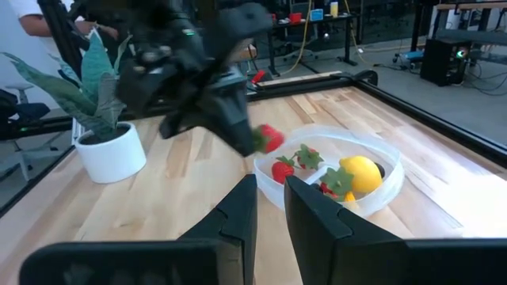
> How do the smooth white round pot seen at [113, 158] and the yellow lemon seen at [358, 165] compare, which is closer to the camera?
yellow lemon
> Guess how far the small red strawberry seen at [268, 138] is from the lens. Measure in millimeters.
268
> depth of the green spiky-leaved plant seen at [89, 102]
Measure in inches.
15.5
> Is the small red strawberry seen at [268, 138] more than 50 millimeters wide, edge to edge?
no
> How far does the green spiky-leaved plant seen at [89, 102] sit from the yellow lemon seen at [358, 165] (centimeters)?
40.1
